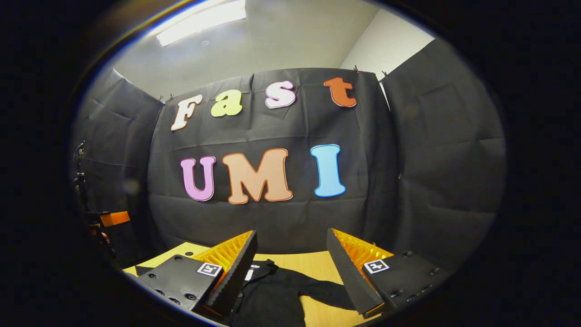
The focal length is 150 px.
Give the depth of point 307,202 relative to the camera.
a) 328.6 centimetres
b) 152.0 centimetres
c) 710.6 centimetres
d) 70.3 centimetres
d) 70.3 centimetres

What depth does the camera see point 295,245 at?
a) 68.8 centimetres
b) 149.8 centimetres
a) 68.8 centimetres

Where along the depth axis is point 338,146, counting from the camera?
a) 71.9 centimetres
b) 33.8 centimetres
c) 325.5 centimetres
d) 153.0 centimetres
a) 71.9 centimetres

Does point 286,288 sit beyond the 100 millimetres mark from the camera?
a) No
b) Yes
b) Yes

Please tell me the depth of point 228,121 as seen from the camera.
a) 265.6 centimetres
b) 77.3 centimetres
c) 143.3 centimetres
b) 77.3 centimetres

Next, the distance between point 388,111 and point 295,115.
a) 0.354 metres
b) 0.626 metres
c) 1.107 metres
b) 0.626 metres

